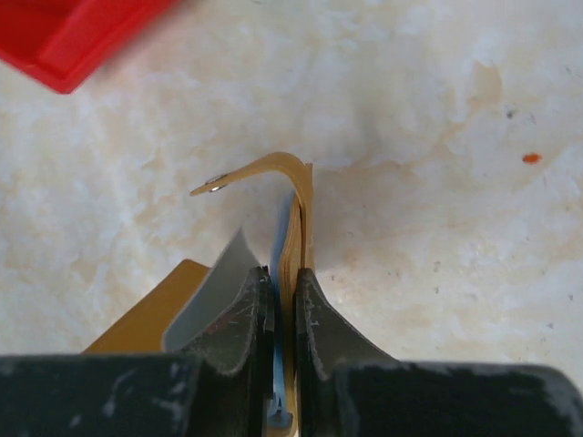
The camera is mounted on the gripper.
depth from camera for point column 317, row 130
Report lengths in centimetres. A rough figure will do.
22 cm.

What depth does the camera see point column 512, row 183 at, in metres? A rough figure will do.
0.18 m.

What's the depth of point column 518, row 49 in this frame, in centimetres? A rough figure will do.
17 cm.

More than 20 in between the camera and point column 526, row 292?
Nope.

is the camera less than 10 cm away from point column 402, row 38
Nope.

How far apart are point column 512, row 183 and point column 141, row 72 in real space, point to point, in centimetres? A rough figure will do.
24 cm.

